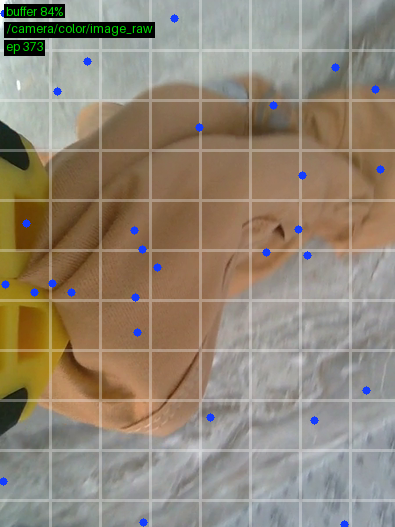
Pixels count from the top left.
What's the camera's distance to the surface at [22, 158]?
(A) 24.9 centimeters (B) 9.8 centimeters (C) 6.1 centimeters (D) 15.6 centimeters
C
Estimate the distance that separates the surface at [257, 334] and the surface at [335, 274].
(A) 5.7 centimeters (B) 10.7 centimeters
B
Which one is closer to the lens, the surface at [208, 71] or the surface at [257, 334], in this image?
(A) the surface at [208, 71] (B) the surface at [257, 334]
A
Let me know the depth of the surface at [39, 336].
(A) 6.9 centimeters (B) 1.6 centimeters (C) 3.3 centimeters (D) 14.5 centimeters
A
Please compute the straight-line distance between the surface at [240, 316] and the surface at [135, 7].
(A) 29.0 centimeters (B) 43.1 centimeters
A
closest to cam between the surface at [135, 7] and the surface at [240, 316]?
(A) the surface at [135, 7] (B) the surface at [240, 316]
A
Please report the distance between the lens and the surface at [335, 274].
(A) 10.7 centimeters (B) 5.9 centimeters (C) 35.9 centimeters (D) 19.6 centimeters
C
